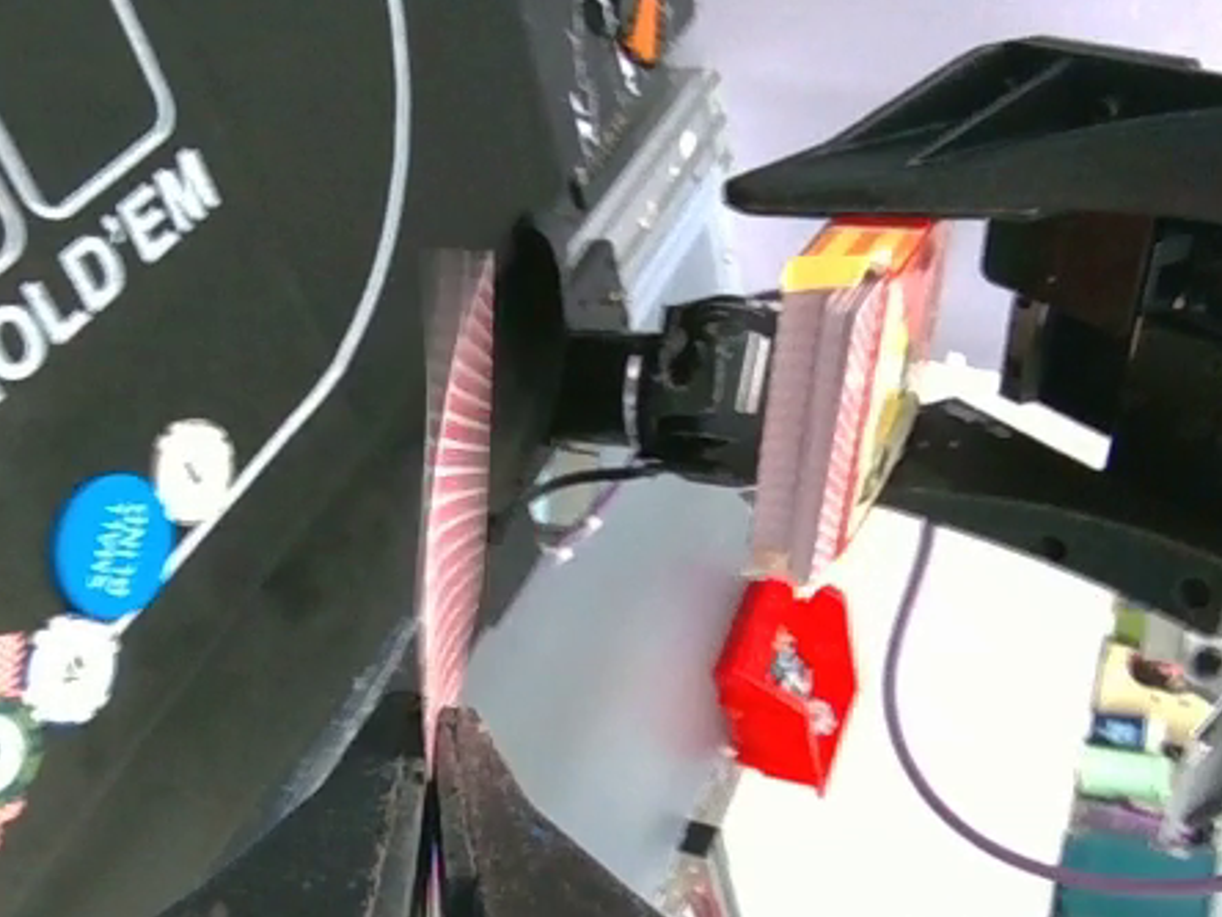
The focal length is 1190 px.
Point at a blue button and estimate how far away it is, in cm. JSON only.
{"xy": [114, 535], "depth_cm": 41.0}
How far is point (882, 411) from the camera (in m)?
0.258
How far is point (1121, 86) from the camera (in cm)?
25.2
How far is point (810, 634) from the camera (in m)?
1.008
